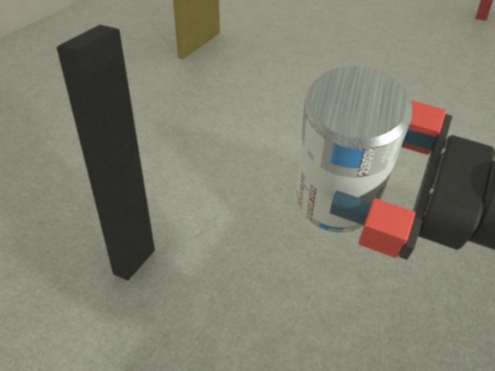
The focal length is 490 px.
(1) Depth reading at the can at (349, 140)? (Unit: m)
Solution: 0.29m
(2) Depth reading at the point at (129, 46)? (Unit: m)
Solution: 2.65m
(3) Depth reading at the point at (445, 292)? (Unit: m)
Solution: 1.37m
